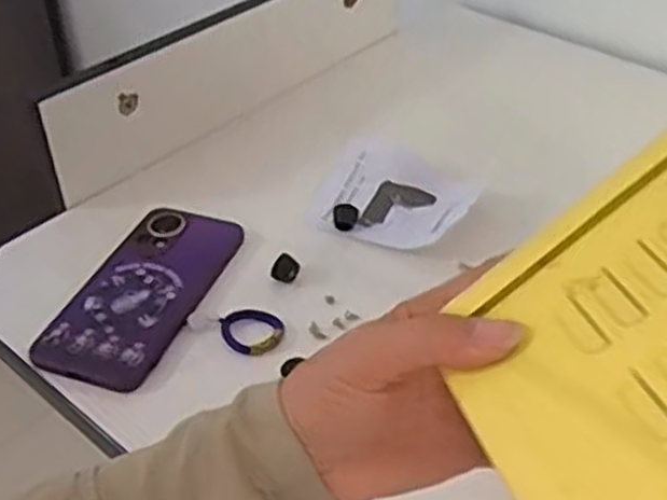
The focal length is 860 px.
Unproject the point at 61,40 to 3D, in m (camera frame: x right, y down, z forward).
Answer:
(-0.491, -0.379, 1.552)

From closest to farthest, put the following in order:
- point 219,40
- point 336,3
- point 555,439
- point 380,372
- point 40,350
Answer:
point 555,439 → point 380,372 → point 40,350 → point 219,40 → point 336,3

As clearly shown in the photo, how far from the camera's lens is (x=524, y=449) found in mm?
283

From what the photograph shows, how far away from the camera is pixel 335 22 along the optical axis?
800 millimetres

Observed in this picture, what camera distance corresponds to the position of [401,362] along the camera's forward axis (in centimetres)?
32.3

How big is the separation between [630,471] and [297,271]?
0.355 meters

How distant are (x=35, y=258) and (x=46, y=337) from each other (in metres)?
0.121

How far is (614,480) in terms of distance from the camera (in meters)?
0.257

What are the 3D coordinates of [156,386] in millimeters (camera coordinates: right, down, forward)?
(-107, 83, 520)

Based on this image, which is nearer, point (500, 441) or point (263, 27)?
point (500, 441)

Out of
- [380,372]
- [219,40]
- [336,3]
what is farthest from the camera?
[336,3]

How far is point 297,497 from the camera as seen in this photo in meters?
0.352

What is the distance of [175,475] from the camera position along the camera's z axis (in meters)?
0.339

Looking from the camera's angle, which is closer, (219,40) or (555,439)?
(555,439)

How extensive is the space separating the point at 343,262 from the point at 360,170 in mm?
80

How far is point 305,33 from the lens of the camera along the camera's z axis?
2.544 feet

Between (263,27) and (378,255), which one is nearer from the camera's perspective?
(378,255)

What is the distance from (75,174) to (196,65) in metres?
0.130

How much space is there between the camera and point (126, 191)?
2.247ft

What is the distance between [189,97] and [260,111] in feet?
0.273

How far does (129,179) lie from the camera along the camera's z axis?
0.688m

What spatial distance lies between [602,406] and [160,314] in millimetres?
345

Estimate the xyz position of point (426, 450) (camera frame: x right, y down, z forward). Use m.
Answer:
(0.040, 0.087, 0.370)
